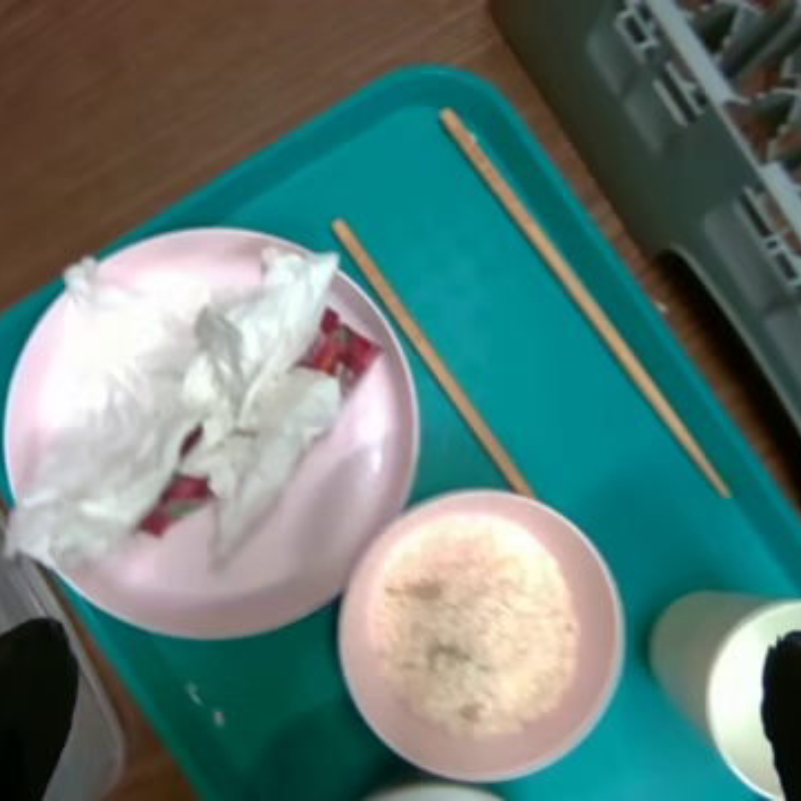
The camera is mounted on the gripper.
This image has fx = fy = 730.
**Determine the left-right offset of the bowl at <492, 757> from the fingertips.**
right 1.2 inches

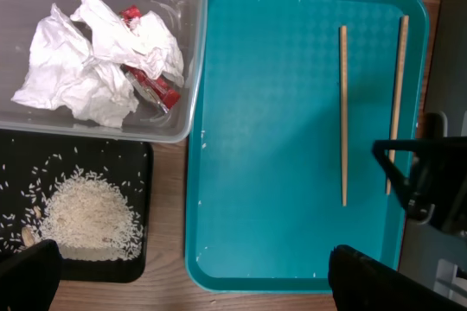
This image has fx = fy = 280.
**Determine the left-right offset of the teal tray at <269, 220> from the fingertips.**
right 4.0 inches

